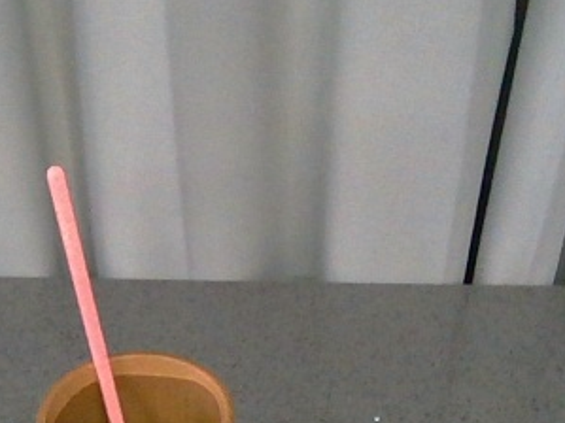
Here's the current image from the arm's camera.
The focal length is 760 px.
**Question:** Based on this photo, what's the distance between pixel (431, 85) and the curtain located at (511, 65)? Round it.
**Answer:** Around 7 cm.

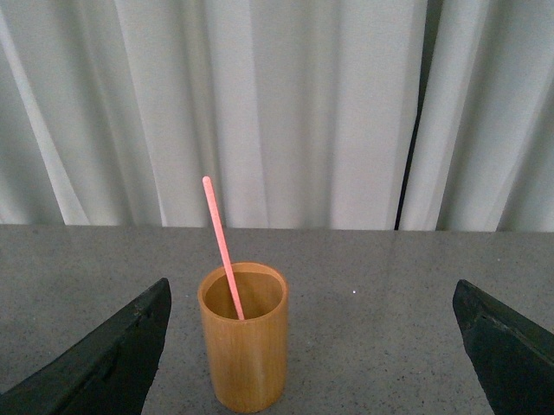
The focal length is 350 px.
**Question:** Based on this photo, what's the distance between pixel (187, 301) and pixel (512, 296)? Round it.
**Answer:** Around 45 cm.

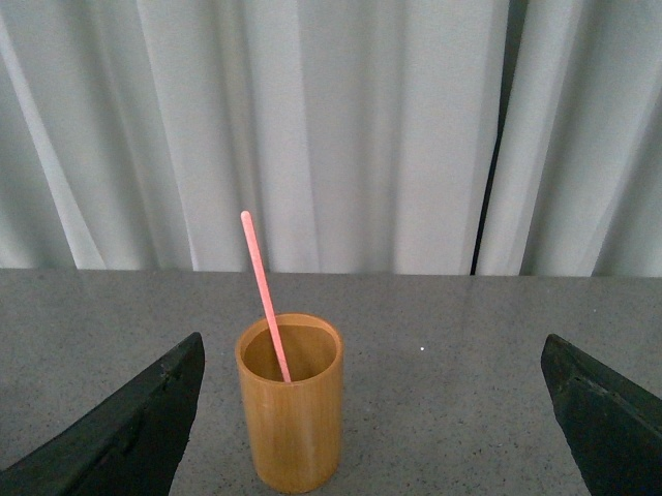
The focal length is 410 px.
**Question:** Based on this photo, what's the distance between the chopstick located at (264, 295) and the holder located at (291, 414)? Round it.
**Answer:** Around 9 cm.

